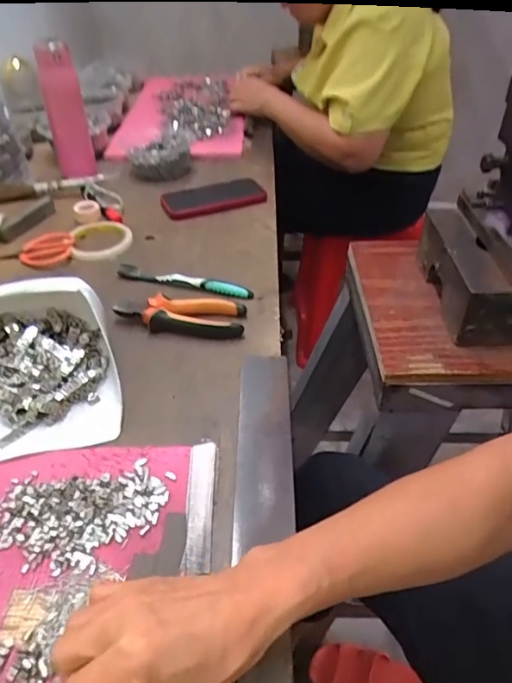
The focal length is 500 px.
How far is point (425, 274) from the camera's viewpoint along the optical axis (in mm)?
720

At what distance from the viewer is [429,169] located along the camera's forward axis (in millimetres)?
1298

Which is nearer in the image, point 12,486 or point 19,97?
point 12,486

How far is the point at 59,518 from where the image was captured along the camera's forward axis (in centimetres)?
39.2

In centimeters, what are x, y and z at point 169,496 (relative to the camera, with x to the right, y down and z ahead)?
(-7.0, 12.6, 40.9)

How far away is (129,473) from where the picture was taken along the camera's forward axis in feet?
1.390

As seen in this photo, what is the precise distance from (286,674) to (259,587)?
3.10 inches

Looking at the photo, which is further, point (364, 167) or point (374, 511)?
point (364, 167)

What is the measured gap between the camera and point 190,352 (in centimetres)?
56.2

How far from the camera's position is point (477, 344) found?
608 millimetres

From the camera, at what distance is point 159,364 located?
1.769ft

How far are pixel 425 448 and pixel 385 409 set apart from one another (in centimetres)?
9.7

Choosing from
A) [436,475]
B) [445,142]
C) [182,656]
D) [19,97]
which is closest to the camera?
[182,656]

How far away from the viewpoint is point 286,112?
42.67 inches

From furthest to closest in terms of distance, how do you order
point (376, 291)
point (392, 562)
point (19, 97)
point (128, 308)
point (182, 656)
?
1. point (19, 97)
2. point (376, 291)
3. point (128, 308)
4. point (392, 562)
5. point (182, 656)

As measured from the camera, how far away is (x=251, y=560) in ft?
1.037

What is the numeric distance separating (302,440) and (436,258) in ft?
1.789

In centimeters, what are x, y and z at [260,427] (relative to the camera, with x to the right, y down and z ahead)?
(0.4, 8.0, 46.7)

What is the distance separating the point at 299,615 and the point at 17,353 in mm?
361

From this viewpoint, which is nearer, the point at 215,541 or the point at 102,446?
the point at 215,541

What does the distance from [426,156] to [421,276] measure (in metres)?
0.622

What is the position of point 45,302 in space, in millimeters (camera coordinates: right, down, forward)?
(-229, -43, 547)

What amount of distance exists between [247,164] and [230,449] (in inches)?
25.48
